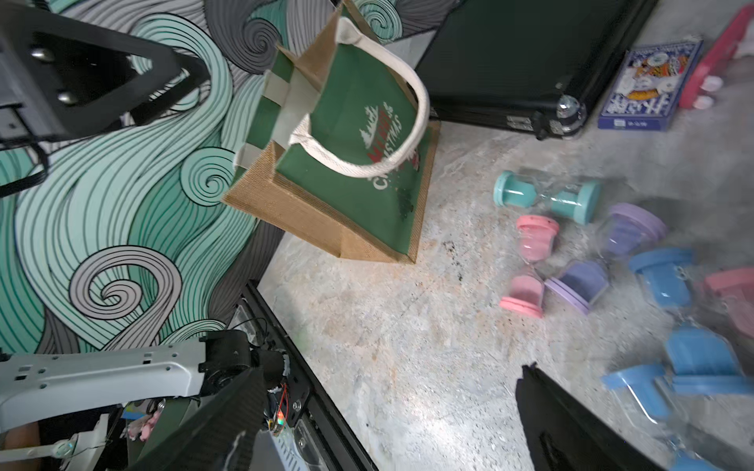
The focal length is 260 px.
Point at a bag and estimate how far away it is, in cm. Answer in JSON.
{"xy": [336, 156], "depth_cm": 29.2}
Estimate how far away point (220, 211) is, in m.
0.655
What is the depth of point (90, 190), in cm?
50.4
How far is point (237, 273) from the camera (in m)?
0.722
